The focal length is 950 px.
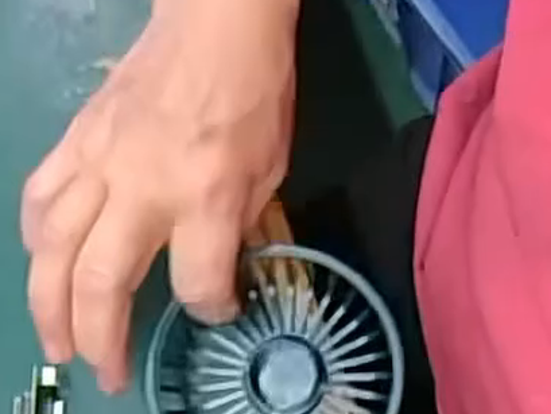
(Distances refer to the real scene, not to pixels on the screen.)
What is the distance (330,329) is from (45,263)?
0.358 ft

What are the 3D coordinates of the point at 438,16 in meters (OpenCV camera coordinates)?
(0.181, -0.209, 1.041)

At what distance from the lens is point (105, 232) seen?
0.305 metres

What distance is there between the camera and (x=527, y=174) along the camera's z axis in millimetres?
322

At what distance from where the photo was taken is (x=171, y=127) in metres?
0.311

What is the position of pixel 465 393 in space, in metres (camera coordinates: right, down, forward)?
(0.093, 0.091, 0.452)

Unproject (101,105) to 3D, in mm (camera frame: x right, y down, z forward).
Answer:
(-58, -34, 328)

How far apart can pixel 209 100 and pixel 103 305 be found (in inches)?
2.92

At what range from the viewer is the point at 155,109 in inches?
12.45

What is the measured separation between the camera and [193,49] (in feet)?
1.046

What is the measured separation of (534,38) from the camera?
1.030 ft

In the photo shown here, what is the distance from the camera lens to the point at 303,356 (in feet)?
1.167

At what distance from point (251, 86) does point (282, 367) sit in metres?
0.108

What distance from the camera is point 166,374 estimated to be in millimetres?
348

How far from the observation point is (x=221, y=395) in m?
0.357

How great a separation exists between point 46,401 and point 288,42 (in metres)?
0.163

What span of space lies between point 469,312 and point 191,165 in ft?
0.617

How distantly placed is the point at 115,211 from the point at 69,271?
0.024 metres
